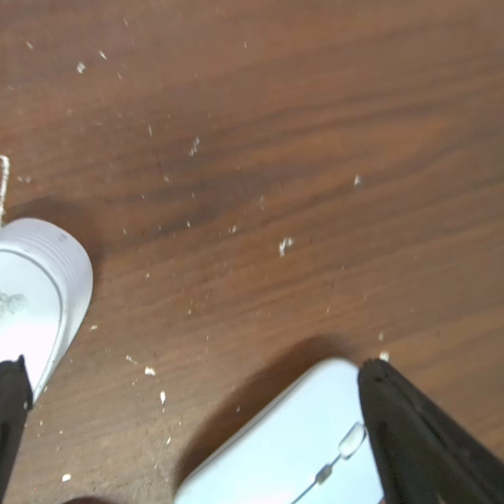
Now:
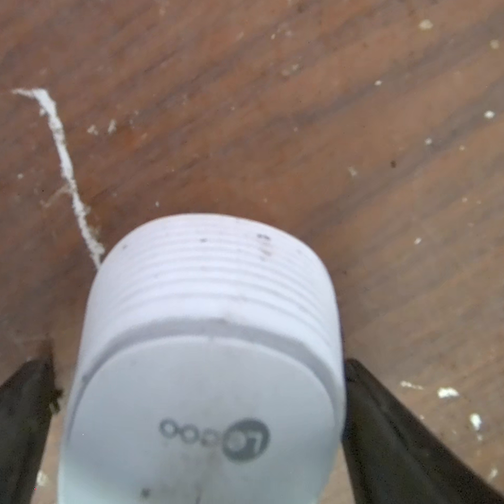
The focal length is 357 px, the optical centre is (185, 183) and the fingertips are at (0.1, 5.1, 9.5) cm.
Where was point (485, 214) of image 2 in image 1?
[181, 271]
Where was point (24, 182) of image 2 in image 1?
out of view
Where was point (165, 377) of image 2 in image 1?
out of view
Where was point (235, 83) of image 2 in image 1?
[84, 178]
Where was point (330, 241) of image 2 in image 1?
[107, 262]
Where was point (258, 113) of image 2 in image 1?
[89, 193]
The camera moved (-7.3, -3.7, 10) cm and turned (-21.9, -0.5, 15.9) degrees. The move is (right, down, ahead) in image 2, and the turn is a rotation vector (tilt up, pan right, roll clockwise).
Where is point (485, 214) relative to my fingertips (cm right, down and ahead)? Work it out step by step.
Match in image 1: (181, 271)
Lens distortion: small
Without the rotation = (181, 271) rotated by (21.9, 0.5, -15.9) degrees = (189, 132)
Shift in x = 189 - 485 = -296 px
Pixels from centre = 189 - 185 = 4 px
Depth = (focal length * move right - pixels from centre * move ahead) / shift = (357 * (-7.3) - 4 * 10) / (-296) = (-2606.1 - 40) / (-296) = -2646.1 / (-296) = 8.9 cm
Right of the camera = (x - centre x) * depth / focal length = (485 - 185) * 8.9 / 357 = 7.5 cm
Down from the camera = (y - centre y) * depth / focal length = (214 - 183) * 8.9 / 357 = 0.8 cm
Offset = (right, down, depth) - fingertips = (7.5, 0.8, 8.9) - (0.1, 5.1, 9.5) = (7.4, -4.3, -0.6) cm
Would the fingertips close on that exact spot? no
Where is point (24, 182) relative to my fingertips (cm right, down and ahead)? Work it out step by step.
Match in image 1: out of view, so can't triangulate
Estimated depth ~ 8.4 cm
Right of the camera = (x - centre x) * depth / focal length = (24 - 185) * 8.4 / 357 = -3.8 cm
Down from the camera = (y - centre y) * depth / focal length = (182 - 183) * 8.4 / 357 = 0.0 cm
Offset = (right, down, depth) - fingertips = (-3.8, 0.0, 8.4) - (0.1, 5.1, 9.5) = (-3.9, -5.1, -1.1) cm
Would the fingertips close on that exact spot? no
